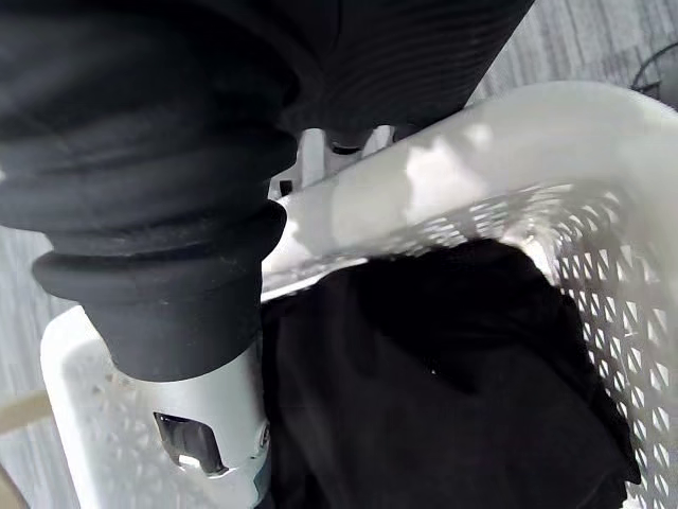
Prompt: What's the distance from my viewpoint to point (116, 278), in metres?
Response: 0.054 metres

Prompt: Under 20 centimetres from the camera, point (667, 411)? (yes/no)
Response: Yes

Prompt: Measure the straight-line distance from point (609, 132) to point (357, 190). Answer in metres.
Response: 0.061 metres

